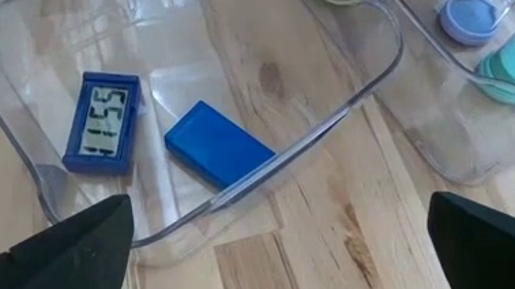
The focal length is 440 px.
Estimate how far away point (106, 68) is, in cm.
29.9
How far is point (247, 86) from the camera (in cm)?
30.3
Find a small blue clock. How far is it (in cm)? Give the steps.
Position in the image: (98, 151)
Edge pixels: (95, 174), (107, 73)
Size in the image = √((107 - 95)² + (174 - 73)²) = 102 px
Real size ≈ 6.4 cm
Depth = focal length · real size / size in the image = 440 · 6.4 / 102 = 27.6 cm
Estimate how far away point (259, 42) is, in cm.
32.0
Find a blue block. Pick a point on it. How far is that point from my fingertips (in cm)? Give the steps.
Where the fingertips would meet: pixel (291, 209), depth ≈ 10.9 cm
Blue block: pixel (207, 142), depth ≈ 25.9 cm
Ahead = object depth - fingertip depth = 25.9 - 10.9 = 15.0 cm
Right of the fingertips ≈ -3.4 cm
Down from the fingertips ≈ -1.4 cm
Straight-line distance = √(ahead² + right² + down²) = √(15.0² + (-3.4)² + (-1.4)²) = 15.4 cm
